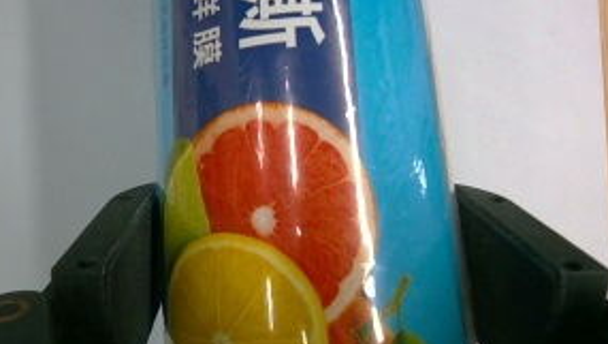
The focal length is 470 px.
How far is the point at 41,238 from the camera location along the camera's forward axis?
0.184 metres

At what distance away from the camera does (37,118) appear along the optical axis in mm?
187

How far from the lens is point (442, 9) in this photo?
30.1cm

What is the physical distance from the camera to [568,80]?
35.7cm

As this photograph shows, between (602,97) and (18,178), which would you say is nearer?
(18,178)

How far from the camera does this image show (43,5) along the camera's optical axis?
0.192m

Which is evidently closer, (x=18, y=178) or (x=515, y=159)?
(x=18, y=178)

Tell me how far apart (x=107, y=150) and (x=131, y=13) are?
6.5cm

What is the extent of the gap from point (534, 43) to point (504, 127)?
6.9cm

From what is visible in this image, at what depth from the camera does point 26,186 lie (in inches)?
7.21

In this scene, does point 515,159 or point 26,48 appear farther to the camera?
point 515,159

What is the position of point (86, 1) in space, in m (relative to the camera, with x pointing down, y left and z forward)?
(-0.076, 0.097, 0.201)

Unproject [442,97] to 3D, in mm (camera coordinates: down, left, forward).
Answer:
(-46, -85, 295)

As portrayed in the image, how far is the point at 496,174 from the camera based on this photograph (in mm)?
313

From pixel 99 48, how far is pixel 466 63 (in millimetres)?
222

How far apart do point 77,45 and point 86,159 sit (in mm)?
50

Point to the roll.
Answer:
[304,195]

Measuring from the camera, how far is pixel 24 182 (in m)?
0.183
